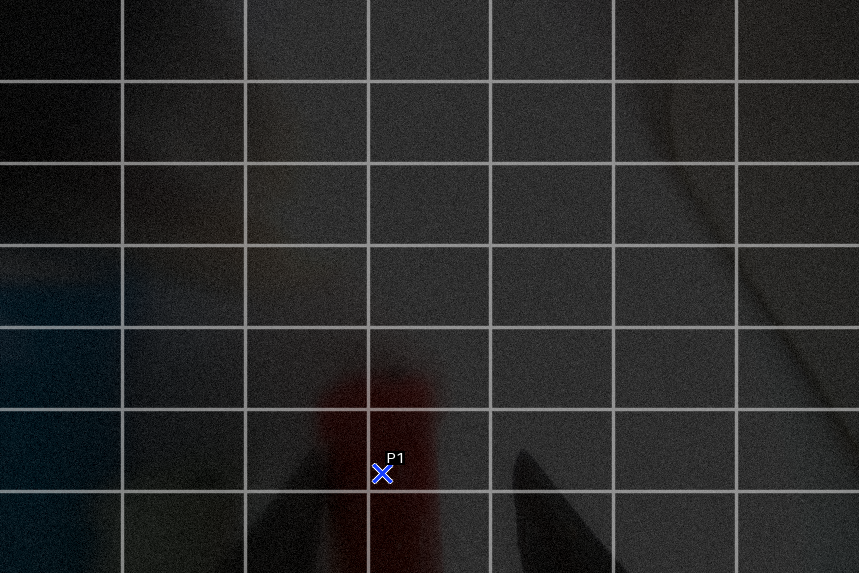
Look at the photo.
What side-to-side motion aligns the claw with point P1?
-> Left: 0.9 cm.
